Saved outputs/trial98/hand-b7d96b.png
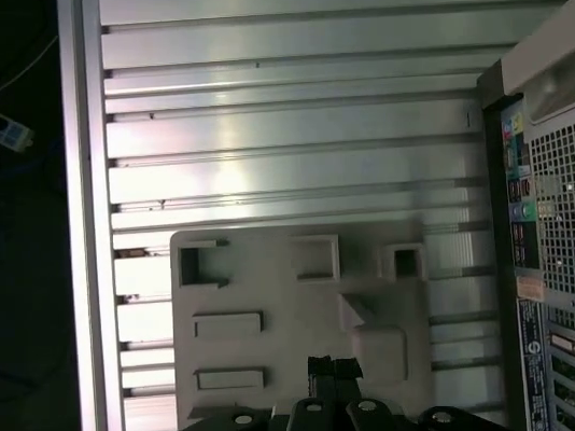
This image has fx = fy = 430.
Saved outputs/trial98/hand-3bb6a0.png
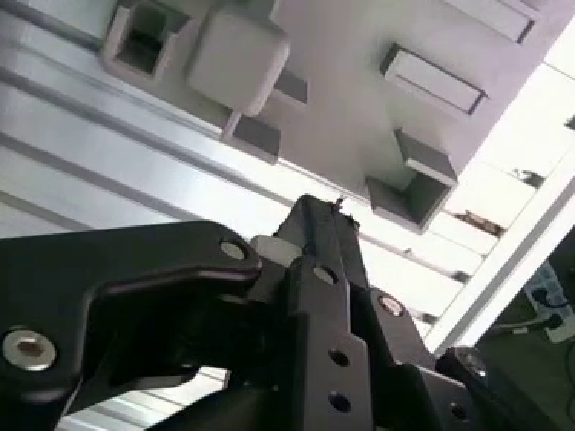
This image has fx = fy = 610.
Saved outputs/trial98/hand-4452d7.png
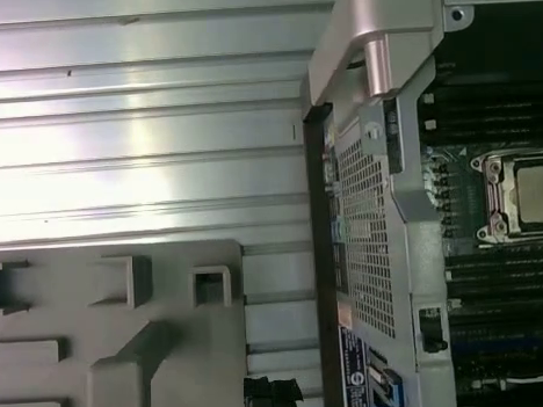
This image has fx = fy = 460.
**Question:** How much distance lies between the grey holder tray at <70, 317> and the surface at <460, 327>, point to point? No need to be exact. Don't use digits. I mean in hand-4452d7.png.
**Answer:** thirty-one centimetres

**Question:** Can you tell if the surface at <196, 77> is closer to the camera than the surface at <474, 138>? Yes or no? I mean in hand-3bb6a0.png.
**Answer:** yes

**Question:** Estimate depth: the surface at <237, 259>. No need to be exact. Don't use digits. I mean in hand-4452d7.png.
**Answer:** thirty-seven centimetres

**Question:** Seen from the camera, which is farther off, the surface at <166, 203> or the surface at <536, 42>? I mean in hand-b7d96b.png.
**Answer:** the surface at <166, 203>

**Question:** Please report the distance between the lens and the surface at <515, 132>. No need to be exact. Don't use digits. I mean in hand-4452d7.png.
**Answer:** thirty-eight centimetres

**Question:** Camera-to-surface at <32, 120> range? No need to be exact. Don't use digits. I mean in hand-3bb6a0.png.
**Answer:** thirty-seven centimetres

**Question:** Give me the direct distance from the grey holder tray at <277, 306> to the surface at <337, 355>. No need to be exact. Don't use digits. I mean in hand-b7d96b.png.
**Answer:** seven centimetres

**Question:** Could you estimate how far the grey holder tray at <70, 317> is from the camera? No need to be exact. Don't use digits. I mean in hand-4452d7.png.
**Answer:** thirty-five centimetres

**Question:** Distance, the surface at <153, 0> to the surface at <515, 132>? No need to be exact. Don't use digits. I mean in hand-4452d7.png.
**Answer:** thirty-one centimetres

